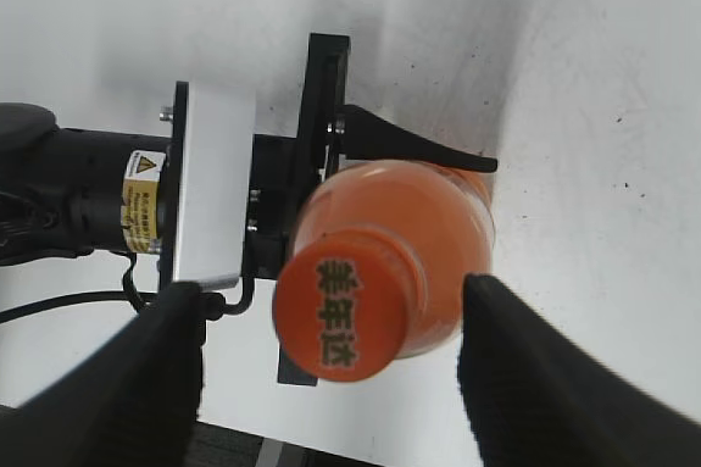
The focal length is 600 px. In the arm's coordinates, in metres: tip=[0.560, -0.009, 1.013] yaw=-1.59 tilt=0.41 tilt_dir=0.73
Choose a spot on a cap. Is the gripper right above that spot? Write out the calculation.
Cap: pixel (338, 306)
Going straight down, the gripper lands at: (332, 325)
Error right in the image ≈ 0.001 m
Error up in the image ≈ 0.004 m
Image right, in the arm's axes = (cos(yaw), sin(yaw)) = (cos(-1.59), sin(-1.59)) = (-0.019, -1.000)
Image up, in the arm's axes = (-sin(yaw), cos(yaw)) = (1.000, -0.019)
Move = error right × image right + error up × image up = 0.001 × (-0.019, -1.000) + 0.004 × (1.000, -0.019) = (0.004, -0.001) m
Goal = tip + move = (0.560, -0.009) + (0.004, -0.001) = (0.564, -0.010) m
Distance to move = √(0.004² + (-0.001)²) = 0.004 m
Lined up (within 0.02 m)? 0.004 < 0.02, so yes
